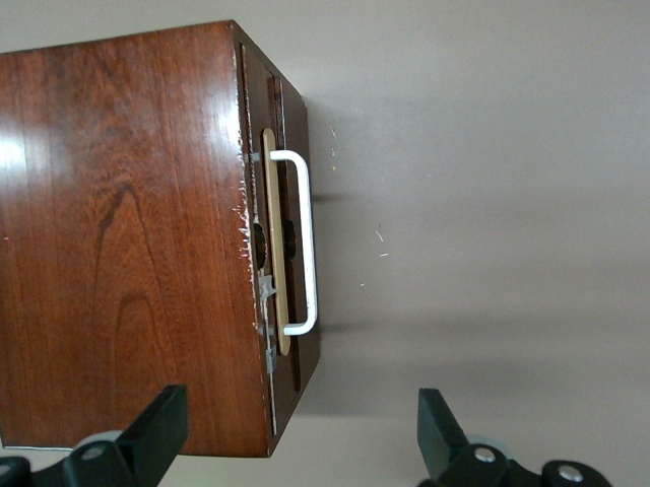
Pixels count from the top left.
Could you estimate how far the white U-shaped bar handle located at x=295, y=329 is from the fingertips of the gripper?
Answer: 191 millimeters in a straight line.
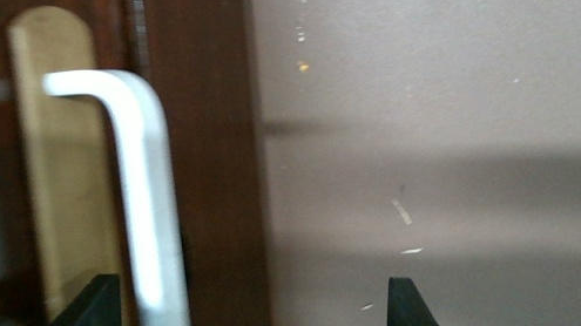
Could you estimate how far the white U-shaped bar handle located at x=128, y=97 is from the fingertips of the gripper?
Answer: 83 millimeters in a straight line.
